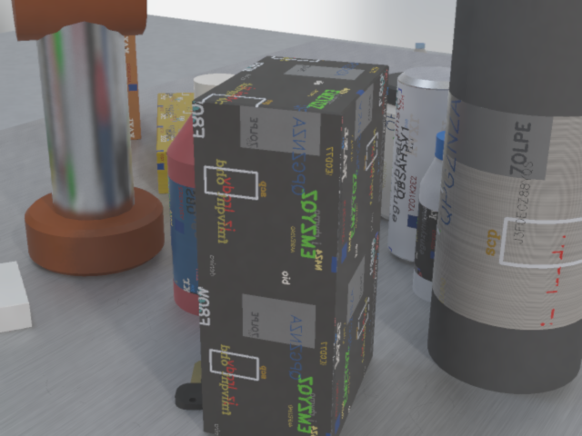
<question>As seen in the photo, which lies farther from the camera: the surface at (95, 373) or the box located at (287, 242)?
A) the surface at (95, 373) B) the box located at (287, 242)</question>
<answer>A</answer>
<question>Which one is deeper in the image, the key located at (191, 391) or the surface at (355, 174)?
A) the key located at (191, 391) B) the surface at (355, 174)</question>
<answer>A</answer>
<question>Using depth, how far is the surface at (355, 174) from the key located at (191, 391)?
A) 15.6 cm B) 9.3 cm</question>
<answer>A</answer>
